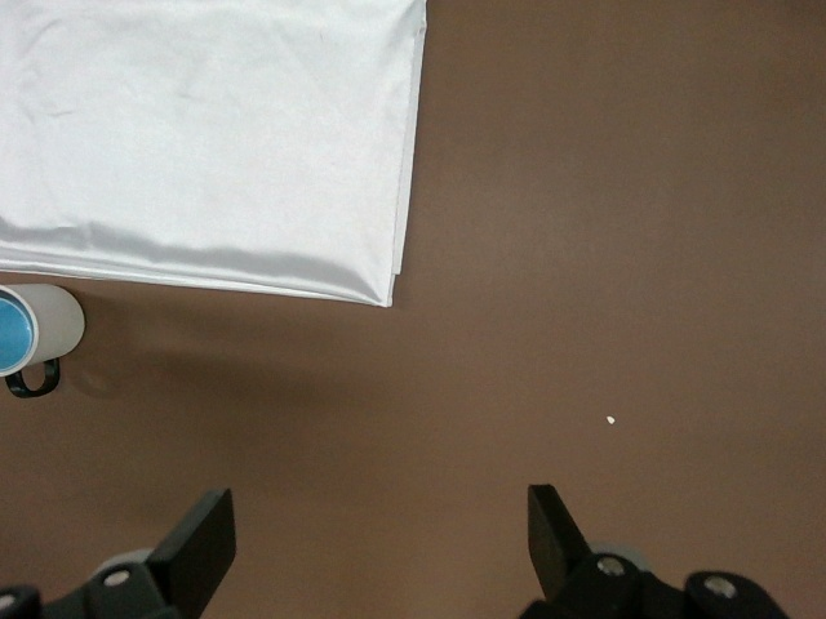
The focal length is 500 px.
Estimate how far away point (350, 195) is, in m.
0.566
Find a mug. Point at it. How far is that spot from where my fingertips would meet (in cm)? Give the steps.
Where the fingertips would meet: at (383, 493), depth ≈ 16.4 cm
Mug: at (58, 316), depth ≈ 52.8 cm
Forward = object depth - fingertip depth = 52.8 - 16.4 = 36.4 cm
Right of the fingertips ≈ -37.0 cm
Down from the fingertips ≈ -5.4 cm
Total distance = sqrt(forward^2 + right^2 + down^2) = sqrt(36.4^2 + (-37.0)^2 + (-5.4)^2) = 52.2 cm
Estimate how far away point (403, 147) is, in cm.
56.3
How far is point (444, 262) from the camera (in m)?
0.578
